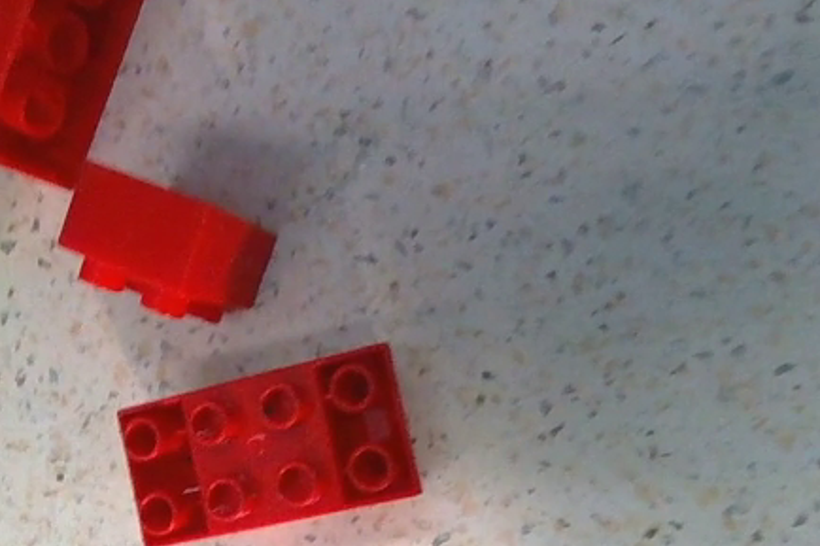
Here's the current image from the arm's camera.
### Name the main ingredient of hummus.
Chickpeas

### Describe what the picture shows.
Red toy building bricks lie on a pale speckled surface, with one of them cut off at the top-left corner and the right side left empty.

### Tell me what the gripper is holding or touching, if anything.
Nothing visible; no gripper in view

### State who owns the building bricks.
Can't tell from the photo

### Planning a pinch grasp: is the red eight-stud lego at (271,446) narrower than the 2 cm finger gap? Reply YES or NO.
NO

